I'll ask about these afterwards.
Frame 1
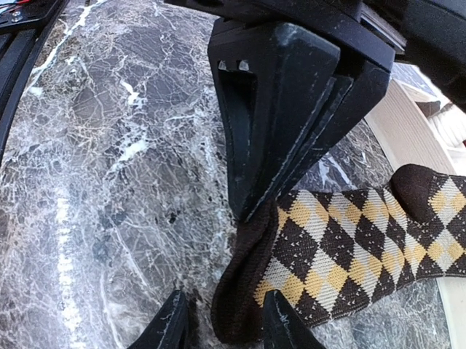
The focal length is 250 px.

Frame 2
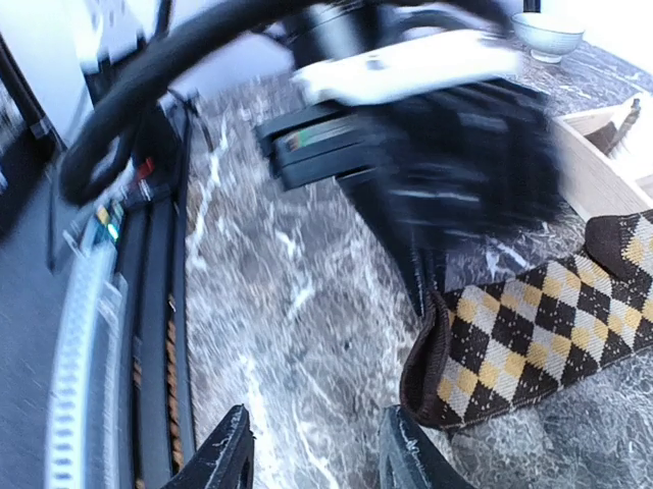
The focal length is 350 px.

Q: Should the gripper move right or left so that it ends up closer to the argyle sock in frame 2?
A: right
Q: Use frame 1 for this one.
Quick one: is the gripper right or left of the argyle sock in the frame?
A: left
